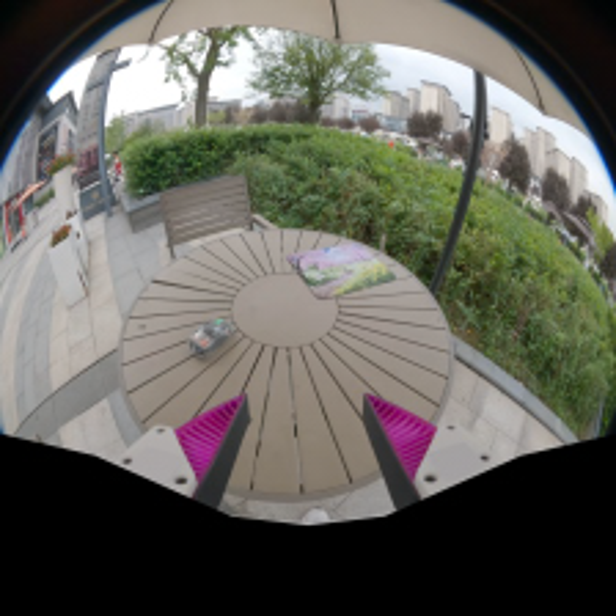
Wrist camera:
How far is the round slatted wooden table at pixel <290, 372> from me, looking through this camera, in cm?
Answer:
Approx. 43.7cm.
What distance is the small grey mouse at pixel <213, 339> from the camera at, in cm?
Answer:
Approx. 44.6cm.
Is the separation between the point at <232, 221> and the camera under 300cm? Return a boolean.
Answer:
True
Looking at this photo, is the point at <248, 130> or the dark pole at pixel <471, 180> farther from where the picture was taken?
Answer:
The point at <248, 130>.
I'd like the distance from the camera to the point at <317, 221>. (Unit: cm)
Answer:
Approx. 235.4cm.
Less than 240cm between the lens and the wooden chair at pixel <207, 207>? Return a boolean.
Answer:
True
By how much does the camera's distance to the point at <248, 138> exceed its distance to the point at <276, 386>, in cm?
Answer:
Approx. 271.2cm.
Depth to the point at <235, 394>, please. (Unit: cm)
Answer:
Approx. 38.8cm.
